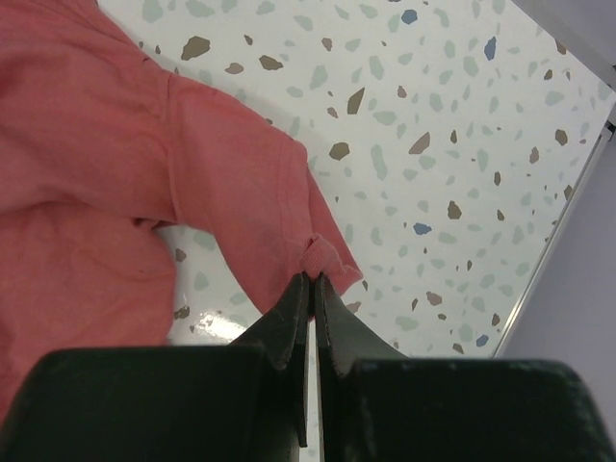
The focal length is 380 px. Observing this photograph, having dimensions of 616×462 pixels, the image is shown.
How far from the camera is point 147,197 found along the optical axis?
276 millimetres

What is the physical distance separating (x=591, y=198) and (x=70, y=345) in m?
0.554

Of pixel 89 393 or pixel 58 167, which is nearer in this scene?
pixel 89 393

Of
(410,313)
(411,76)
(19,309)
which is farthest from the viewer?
(410,313)

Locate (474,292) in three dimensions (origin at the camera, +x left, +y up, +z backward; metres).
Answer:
(-0.166, -0.057, -0.393)

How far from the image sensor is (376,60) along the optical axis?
33.2 centimetres

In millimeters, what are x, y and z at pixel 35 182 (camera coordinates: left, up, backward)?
(187, 36, -249)

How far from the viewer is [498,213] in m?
0.388

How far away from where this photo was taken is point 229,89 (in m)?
0.302

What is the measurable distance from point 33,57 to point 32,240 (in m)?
0.127

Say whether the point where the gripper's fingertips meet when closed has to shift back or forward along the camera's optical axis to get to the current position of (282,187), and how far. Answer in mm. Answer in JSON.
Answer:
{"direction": "forward", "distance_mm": 86}

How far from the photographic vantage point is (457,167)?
36.8 cm

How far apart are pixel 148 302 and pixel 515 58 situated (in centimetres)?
40.7

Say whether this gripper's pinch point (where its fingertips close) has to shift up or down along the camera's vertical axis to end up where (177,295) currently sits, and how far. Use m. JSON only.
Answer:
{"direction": "down", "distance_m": 0.030}

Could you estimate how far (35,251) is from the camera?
0.278 m

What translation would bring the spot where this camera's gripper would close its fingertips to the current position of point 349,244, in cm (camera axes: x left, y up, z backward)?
(-3.3, 1.1, -19.8)

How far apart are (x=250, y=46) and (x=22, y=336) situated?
0.285 metres

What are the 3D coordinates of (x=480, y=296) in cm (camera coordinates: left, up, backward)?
(-17.3, -6.3, -39.6)

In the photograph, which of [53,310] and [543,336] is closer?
[53,310]

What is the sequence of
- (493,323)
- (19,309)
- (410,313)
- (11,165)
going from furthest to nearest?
(493,323) → (410,313) → (19,309) → (11,165)

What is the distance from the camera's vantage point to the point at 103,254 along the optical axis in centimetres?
28.6

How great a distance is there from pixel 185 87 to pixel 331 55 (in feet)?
0.419

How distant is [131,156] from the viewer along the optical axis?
0.897 feet

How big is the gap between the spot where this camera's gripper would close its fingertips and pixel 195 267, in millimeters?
190

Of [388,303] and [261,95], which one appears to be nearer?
[261,95]

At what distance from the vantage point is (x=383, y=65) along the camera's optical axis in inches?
13.15

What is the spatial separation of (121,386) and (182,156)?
0.816 feet
